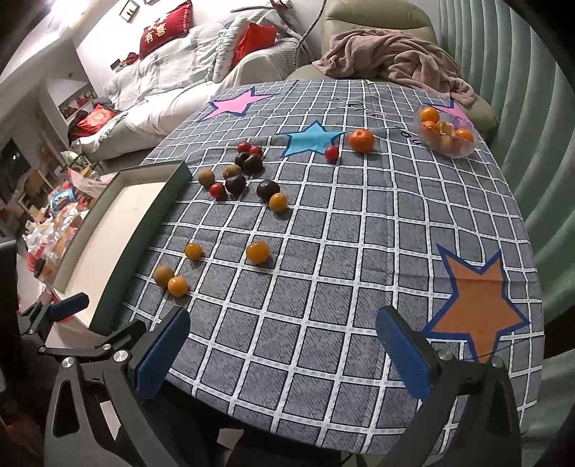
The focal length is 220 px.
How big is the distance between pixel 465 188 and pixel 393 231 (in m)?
0.161

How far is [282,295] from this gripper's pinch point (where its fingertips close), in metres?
0.076

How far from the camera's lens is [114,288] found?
216 millimetres

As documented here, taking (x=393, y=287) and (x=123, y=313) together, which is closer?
(x=393, y=287)

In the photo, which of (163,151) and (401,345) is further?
(163,151)

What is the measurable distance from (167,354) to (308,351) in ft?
0.410

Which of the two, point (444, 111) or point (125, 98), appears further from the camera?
point (125, 98)

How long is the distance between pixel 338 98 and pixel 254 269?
46.0 cm

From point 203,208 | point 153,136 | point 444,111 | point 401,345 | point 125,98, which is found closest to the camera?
point 401,345

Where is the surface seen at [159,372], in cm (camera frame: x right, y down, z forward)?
(-5.1, 5.2, 7.0)

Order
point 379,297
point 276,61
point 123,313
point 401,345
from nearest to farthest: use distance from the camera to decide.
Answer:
point 401,345 < point 379,297 < point 123,313 < point 276,61

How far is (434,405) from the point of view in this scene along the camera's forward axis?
0.040 m

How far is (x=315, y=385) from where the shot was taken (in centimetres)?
15.4

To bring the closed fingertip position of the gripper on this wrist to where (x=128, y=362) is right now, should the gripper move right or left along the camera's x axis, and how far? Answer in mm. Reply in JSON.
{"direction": "left", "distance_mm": 59}

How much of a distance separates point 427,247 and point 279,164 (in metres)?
0.228

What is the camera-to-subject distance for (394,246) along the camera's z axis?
8.19 inches

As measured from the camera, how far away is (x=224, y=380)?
166 mm

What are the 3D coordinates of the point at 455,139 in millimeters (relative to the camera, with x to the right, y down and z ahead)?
(271, -165, 236)

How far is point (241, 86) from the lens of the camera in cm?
60.2

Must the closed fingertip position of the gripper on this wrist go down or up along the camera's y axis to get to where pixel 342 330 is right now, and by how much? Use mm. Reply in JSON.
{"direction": "down", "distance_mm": 37}

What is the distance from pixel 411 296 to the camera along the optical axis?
177mm

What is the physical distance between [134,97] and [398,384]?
9.183ft

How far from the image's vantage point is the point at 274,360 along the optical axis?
0.172m

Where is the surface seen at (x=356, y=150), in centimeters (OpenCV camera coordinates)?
(11.1, -14.1, 29.5)

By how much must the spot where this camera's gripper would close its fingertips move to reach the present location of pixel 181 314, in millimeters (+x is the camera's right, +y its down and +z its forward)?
(-52, -2, -29)

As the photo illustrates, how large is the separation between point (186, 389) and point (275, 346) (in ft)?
0.325

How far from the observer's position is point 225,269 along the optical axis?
0.232m
